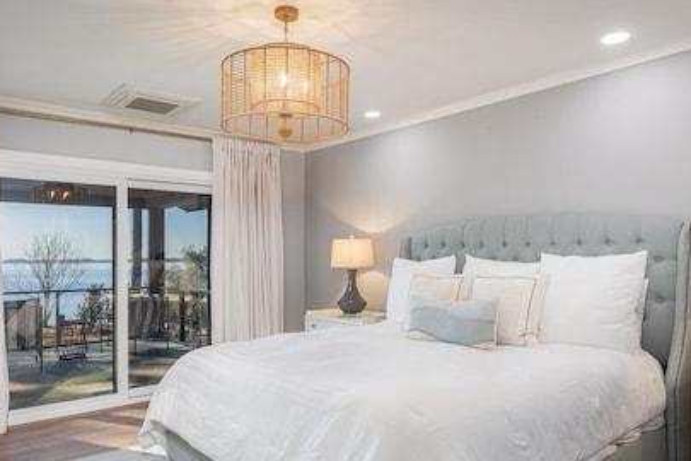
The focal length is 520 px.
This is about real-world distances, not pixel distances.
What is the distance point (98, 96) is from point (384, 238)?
256 cm

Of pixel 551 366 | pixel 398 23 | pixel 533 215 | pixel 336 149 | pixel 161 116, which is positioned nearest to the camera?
pixel 551 366

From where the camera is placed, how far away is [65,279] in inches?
167

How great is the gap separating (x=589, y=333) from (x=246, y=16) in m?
2.40

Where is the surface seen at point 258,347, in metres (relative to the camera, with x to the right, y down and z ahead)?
(-0.47, 0.64, 2.81)

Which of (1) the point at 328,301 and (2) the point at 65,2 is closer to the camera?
(2) the point at 65,2

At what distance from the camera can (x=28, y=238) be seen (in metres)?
4.09

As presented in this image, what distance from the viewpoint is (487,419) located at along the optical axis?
5.71ft

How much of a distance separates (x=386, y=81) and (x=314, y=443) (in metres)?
2.52

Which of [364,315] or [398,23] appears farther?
[364,315]

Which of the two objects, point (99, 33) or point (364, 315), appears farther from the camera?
point (364, 315)

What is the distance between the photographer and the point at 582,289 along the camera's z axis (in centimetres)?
289

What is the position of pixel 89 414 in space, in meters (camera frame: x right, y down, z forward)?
(-2.07, 1.49, 4.15)

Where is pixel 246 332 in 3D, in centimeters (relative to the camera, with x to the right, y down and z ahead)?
(-93, 96, 488)

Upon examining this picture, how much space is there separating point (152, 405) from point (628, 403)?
7.95 feet

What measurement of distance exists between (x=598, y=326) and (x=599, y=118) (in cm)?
137

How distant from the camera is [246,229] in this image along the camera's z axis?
495 centimetres

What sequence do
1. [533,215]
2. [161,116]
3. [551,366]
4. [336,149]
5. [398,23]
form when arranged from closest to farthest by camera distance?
1. [551,366]
2. [398,23]
3. [533,215]
4. [161,116]
5. [336,149]

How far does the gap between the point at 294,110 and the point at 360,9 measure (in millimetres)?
587

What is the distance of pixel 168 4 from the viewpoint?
251cm

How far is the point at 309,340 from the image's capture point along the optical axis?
9.75 ft

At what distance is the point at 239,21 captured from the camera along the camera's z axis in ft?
8.81

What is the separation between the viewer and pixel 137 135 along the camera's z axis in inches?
179
